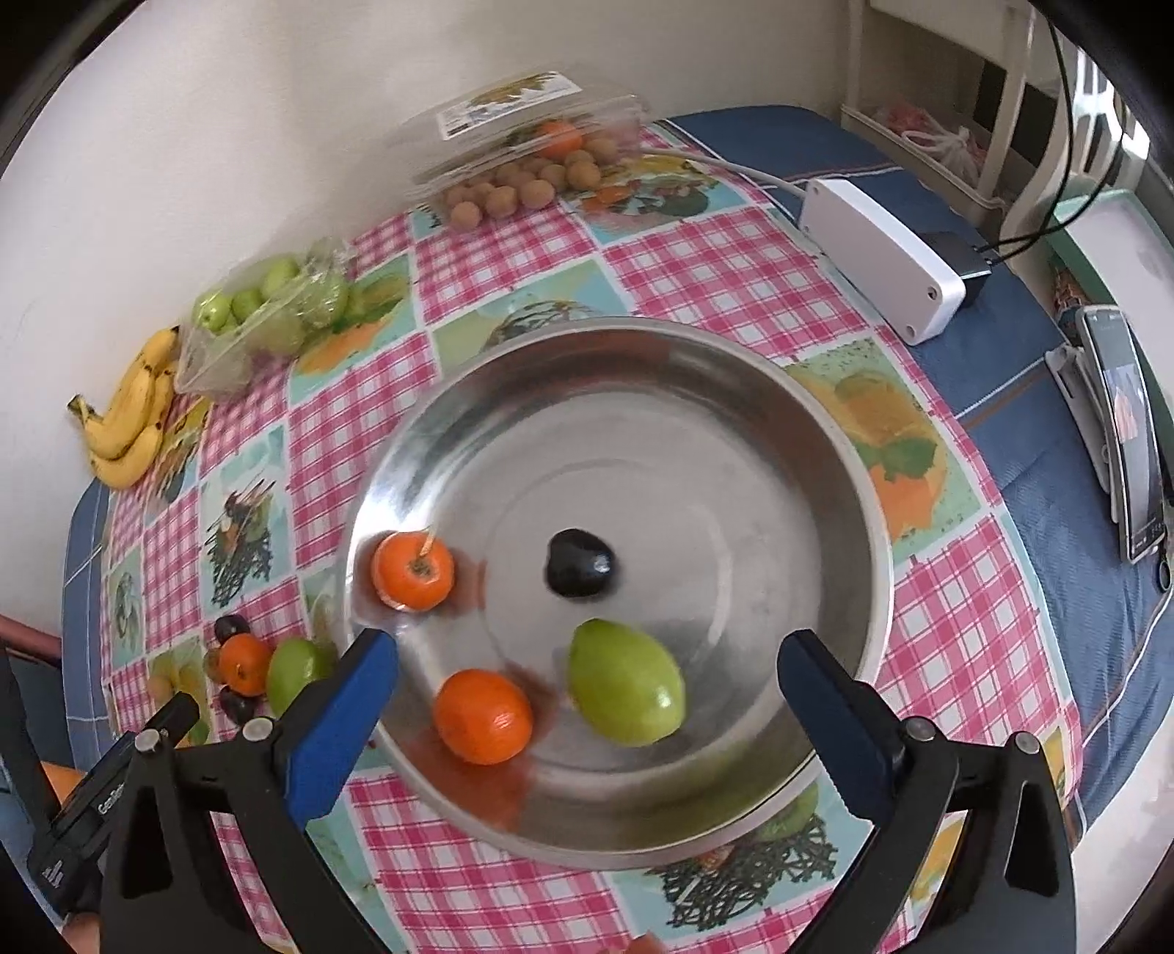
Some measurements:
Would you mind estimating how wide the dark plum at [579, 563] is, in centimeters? Around 3.0 cm
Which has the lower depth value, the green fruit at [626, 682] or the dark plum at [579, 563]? The green fruit
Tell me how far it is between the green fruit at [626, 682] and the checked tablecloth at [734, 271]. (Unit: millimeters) Around 236 mm
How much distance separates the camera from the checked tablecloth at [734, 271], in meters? Around 0.238 m
